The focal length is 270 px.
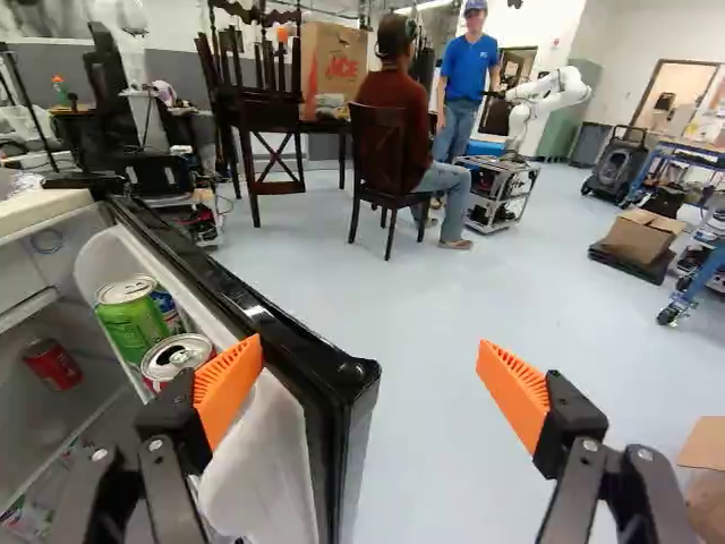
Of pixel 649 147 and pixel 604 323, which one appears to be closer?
pixel 604 323

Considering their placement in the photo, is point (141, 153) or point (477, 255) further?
point (477, 255)

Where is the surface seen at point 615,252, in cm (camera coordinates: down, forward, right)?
(-27.3, 225.8, 205.3)

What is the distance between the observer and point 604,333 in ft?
4.803

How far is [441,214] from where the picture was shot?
2627 millimetres

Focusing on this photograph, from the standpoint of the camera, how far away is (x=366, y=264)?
1.808 meters

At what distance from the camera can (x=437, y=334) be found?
132.5 cm

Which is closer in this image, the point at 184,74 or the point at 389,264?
the point at 389,264

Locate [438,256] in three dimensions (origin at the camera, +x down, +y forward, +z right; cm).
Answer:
(-20.3, 200.2, 48.6)

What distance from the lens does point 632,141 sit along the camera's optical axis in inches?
139.44

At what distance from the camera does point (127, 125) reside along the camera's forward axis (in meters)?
1.874

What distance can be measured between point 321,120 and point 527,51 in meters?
5.213

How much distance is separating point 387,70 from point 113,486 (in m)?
1.767

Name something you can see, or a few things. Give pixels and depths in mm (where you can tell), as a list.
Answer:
- red-and-white lettered can (177,357)
- green printed can (130,321)
- floor (419,295): 1587 mm
- black-edged fridge door (262,312)

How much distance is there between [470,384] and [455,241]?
1.280 meters

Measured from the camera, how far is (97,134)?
6.325 ft

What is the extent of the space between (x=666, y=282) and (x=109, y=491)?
3040mm

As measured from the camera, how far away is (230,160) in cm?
232.8
